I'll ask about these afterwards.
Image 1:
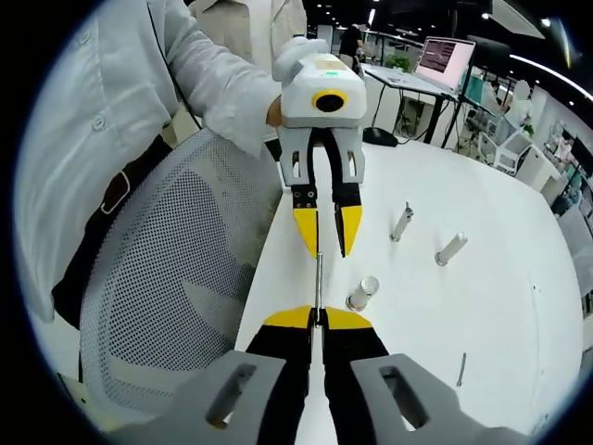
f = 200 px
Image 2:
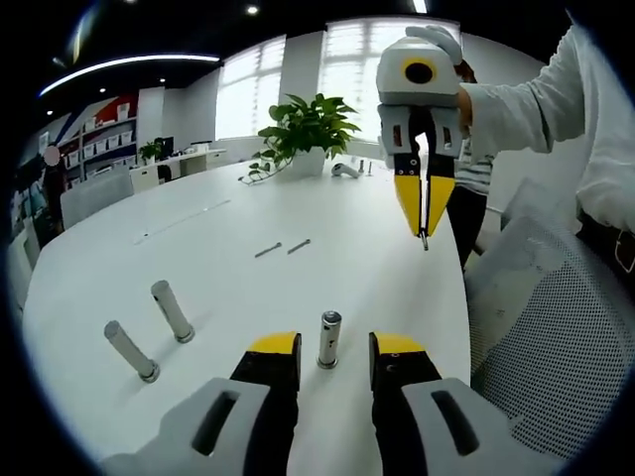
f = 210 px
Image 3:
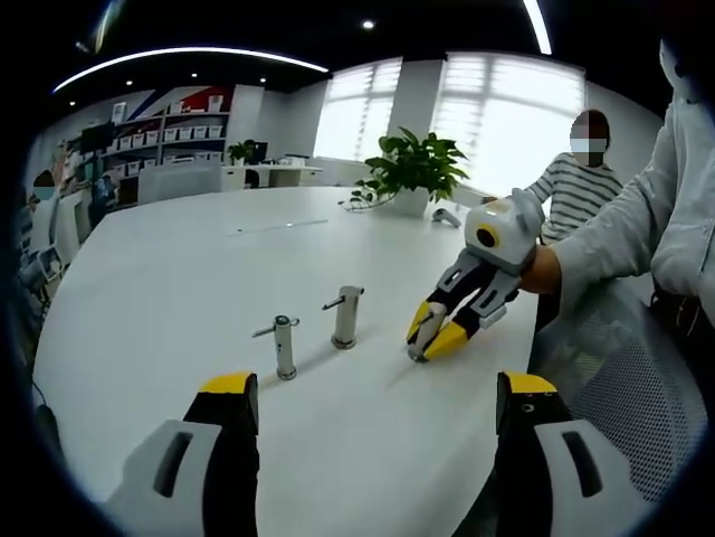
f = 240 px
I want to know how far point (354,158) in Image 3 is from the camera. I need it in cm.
341.8 centimeters.
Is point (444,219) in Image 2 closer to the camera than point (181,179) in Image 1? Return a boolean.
False
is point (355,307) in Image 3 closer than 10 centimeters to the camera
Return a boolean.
False
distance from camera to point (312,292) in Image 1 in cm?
23.7 centimeters.
